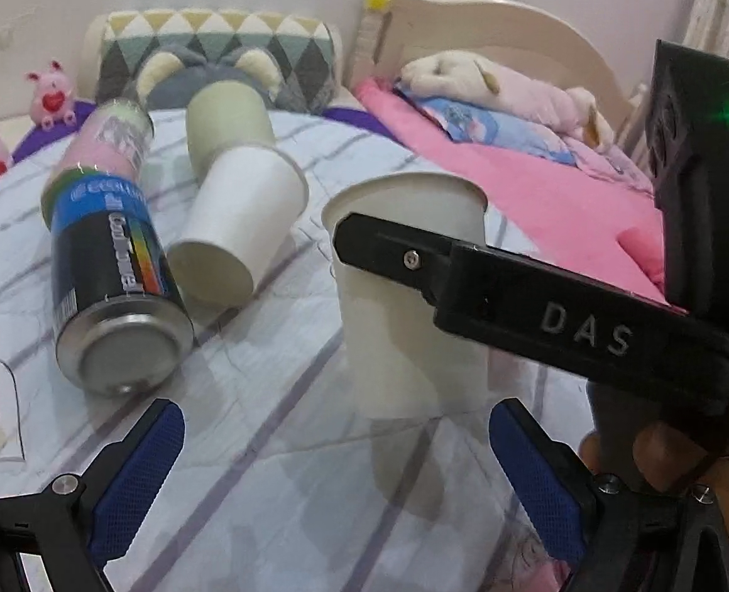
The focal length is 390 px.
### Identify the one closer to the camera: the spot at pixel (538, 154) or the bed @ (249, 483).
The bed @ (249, 483).

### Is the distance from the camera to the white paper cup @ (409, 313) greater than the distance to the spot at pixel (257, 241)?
No.

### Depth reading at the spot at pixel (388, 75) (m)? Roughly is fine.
1.17 meters.

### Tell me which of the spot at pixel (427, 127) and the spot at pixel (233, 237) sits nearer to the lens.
The spot at pixel (233, 237).

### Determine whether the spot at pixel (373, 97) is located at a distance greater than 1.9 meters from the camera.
No.

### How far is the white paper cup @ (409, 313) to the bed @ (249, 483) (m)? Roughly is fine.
0.10 meters.

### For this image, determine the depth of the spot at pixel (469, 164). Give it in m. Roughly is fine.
0.87 meters.

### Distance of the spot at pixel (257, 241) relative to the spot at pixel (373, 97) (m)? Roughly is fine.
1.08 meters.

